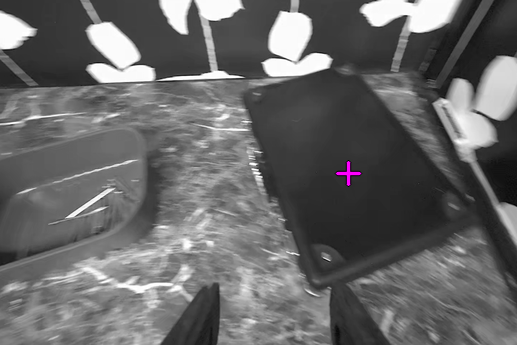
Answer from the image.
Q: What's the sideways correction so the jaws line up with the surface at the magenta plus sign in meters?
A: Measured left/right from the fingertips, the surface at the magenta plus sign sits 0.094 metres to the right.
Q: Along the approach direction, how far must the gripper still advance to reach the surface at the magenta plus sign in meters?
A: Along the tool axis, the surface at the magenta plus sign sits beyond the tool tip by 0.202 metres.
